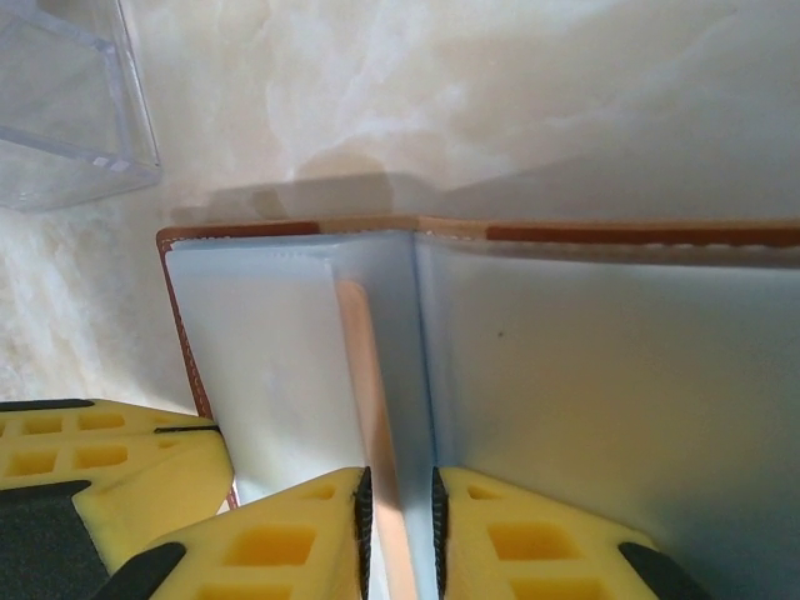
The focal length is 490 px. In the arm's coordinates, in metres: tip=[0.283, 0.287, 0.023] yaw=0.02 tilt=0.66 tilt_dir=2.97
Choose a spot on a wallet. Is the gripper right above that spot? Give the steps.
Wallet: pixel (604, 368)
Going straight down, the gripper lands at: (418, 477)
Offset right in the picture ≈ 0.031 m
Offset up in the picture ≈ 0.030 m
Picture right, in the arm's axes = (cos(yaw), sin(yaw)) = (cos(0.02), sin(0.02)) = (1.000, 0.020)
Picture up, in the arm's axes = (-sin(yaw), cos(yaw)) = (-0.020, 1.000)
Move = offset right × picture right + offset up × picture up = 0.031 × (1.000, 0.020) + 0.030 × (-0.020, 1.000) = (0.030, 0.031) m
Goal = tip + move = (0.283, 0.287) + (0.030, 0.031) = (0.313, 0.318) m
Distance to move = √(0.030² + 0.031²) = 0.043 m
Lined up (within 0.02 m)? 0.043 ≥ 0.02, so no
